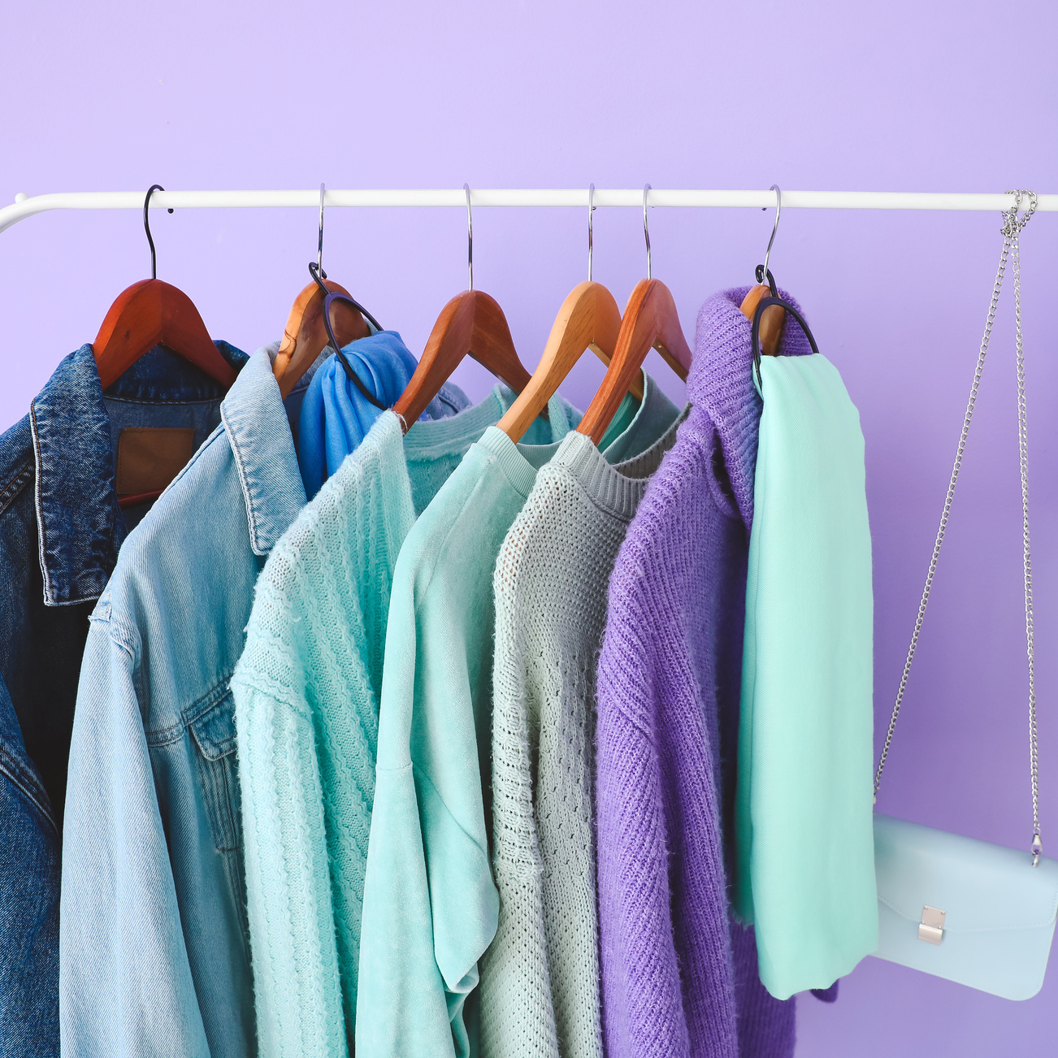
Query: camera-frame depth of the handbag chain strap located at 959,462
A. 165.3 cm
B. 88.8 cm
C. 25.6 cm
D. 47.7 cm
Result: B
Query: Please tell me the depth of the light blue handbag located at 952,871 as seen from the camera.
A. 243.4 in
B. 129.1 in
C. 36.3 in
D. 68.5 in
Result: C
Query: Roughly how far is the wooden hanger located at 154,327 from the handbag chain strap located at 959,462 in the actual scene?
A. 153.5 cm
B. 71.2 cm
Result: B
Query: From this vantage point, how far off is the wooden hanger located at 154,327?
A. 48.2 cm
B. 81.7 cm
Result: B
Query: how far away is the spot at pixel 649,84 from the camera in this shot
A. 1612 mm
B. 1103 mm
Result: B
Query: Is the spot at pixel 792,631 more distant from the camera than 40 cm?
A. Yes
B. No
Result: A
